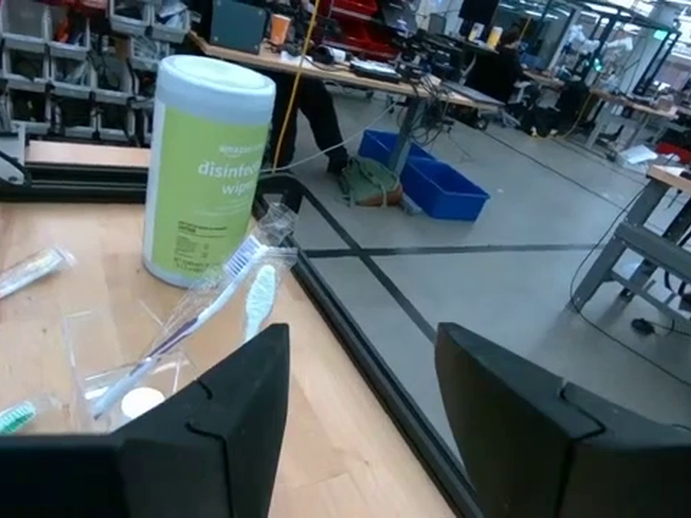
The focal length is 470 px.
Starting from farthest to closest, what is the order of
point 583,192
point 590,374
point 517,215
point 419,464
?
point 583,192
point 517,215
point 590,374
point 419,464

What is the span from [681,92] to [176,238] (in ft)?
20.184

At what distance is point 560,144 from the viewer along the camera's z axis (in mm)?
5883

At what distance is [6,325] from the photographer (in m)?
0.373

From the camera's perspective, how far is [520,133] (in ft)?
19.268

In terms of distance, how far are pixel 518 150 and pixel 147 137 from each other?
14.252ft

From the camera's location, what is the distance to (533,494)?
0.226 feet

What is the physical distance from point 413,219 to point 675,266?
4.471 ft

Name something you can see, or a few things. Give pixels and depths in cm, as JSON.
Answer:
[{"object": "table", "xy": [350, 417], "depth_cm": 40.6}]

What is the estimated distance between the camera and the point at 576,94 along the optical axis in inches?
221.99

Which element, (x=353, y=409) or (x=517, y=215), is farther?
(x=517, y=215)

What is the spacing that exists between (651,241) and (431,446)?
2329 mm

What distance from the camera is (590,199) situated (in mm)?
4568

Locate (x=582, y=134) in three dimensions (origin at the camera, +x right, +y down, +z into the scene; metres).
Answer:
(2.913, -1.538, 5.920)

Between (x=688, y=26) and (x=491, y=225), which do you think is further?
(x=688, y=26)

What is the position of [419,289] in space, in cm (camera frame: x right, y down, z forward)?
(35.4, 15.1, 228.9)

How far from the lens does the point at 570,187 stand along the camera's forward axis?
4.715m

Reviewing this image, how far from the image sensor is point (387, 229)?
9.037 ft
